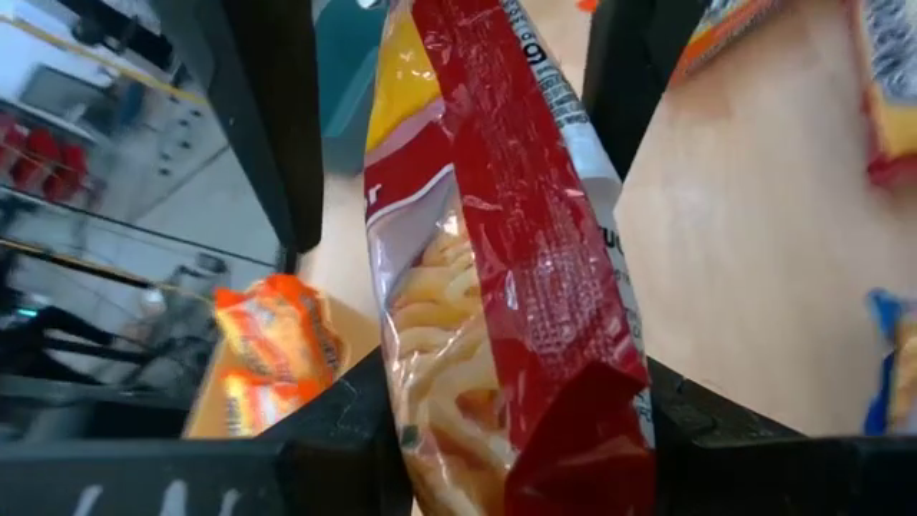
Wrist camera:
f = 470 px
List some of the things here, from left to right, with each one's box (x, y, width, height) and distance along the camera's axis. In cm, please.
- red chair: [10, 129, 50, 62], 411.3 cm
- red chair: [42, 143, 45, 59], 425.3 cm
- orange snack packet: [215, 274, 126, 113], 34.9 cm
- orange snack packet: [222, 368, 102, 69], 35.1 cm
- red yellow snack packet: [364, 0, 291, 516], 5.9 cm

